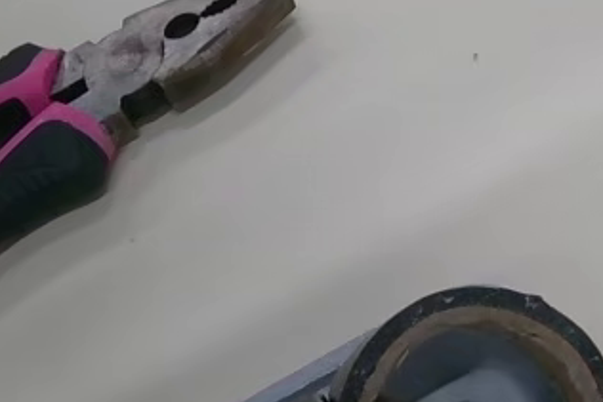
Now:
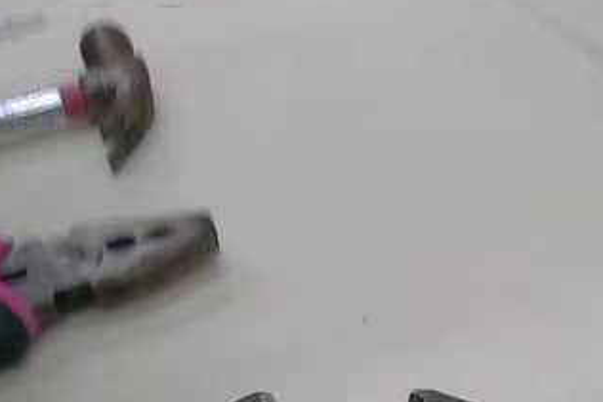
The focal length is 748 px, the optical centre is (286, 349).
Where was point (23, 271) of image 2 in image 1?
[82, 82]
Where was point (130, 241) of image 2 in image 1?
[192, 20]
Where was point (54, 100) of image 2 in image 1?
out of view
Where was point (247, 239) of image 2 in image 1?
out of view
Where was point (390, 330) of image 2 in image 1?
[518, 66]
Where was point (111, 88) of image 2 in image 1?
out of view
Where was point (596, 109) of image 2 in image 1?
out of view
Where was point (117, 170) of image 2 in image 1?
out of view
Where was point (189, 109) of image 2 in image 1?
out of view
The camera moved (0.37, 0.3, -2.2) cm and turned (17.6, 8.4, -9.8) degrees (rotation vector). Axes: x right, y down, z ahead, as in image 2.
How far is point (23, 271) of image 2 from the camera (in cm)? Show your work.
Match in image 1: (82, 82)
Lens distortion: small
Without the rotation = (82, 82) rotated by (-17.6, -8.4, 9.8) degrees = (6, 276)
Parallax in x = 6 − 23 = -17 px
Pixels from centre = 6 − 286 = -280 px
Depth = (focal length × move right − pixels from centre × move ahead) / parallax = (748 × 0.37 − (-280) × (-2.2)) / (-17) = (276.76 − 616) / (-17) = -339.24 / (-17) = 20.0 cm
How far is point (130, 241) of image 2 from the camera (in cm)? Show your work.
Match in image 1: (192, 20)
Lens distortion: small
Without the rotation = (192, 20) rotated by (-17.6, -8.4, 9.8) degrees = (126, 244)
Parallax in x = 126 − 130 = -4 px, too small to triangulate
Estimated depth ≈ 21.0 cm
